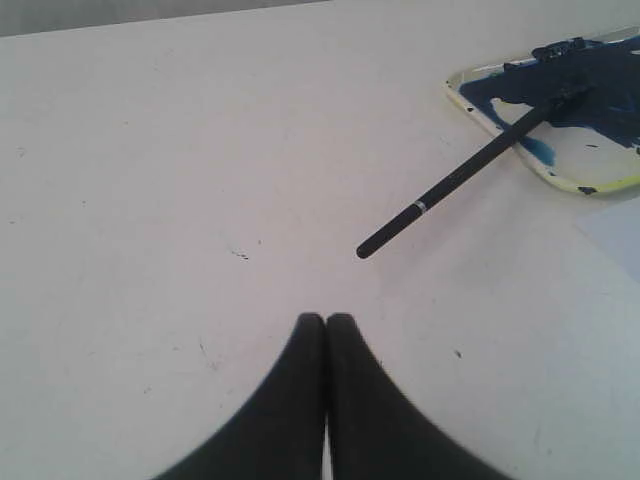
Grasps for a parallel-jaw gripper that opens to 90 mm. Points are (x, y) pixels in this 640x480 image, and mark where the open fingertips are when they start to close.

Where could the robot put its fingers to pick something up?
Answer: [[455, 150], [494, 211]]

